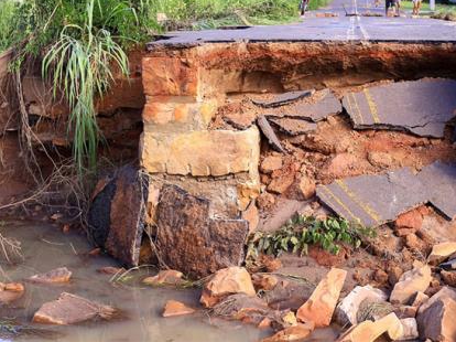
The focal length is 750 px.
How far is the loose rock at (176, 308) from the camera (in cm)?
430.1
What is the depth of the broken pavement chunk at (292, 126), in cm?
564.1
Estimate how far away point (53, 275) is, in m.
4.789
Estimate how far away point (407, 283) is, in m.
4.301
